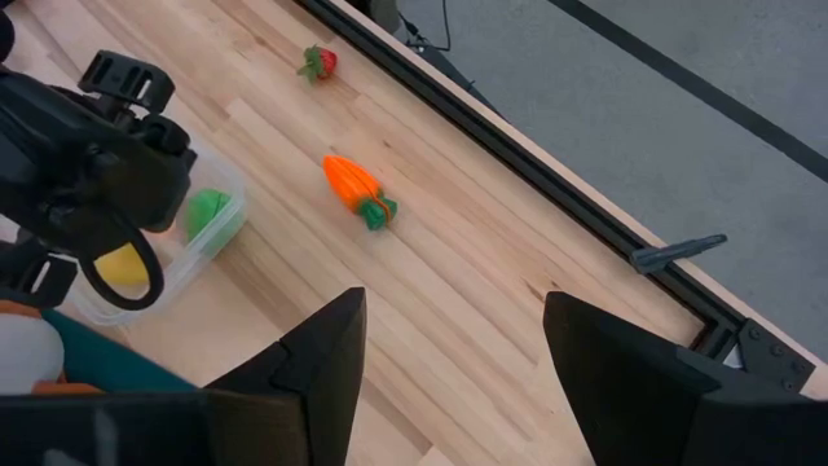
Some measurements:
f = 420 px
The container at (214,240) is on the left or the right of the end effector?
left
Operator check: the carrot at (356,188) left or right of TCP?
left
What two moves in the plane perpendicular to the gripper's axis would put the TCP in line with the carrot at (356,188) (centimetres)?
6.3 to the left and 4.3 down
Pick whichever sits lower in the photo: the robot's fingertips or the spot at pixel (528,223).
the robot's fingertips
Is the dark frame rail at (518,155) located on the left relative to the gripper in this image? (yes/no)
no
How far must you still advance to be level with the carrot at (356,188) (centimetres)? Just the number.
29.8
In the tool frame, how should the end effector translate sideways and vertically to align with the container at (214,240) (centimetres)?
18.4 to the left and 7.7 down
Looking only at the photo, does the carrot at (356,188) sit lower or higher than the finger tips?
higher
